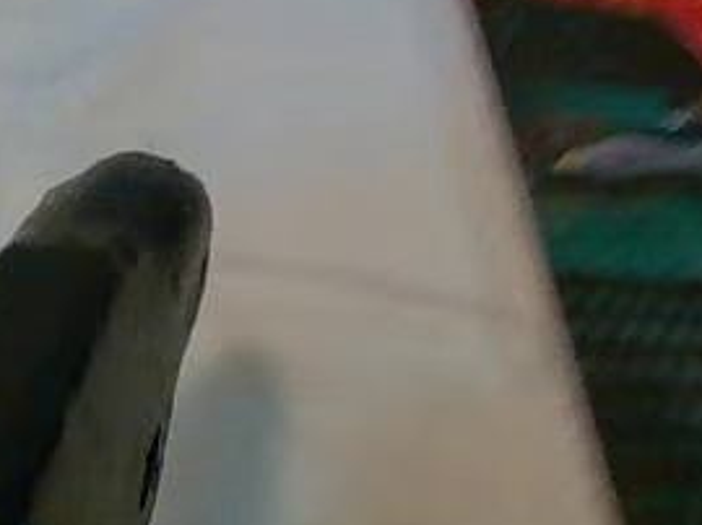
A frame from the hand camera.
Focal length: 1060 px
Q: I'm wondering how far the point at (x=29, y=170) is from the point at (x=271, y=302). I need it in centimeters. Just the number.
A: 4.7
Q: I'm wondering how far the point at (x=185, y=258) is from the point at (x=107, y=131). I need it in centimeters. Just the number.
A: 7.2
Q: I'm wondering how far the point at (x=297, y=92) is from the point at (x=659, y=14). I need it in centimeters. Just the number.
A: 5.8
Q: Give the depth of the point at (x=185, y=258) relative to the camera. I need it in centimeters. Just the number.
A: 10.0
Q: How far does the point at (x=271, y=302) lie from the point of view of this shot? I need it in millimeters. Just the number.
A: 144
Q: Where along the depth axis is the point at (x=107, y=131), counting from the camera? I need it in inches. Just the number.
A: 6.5
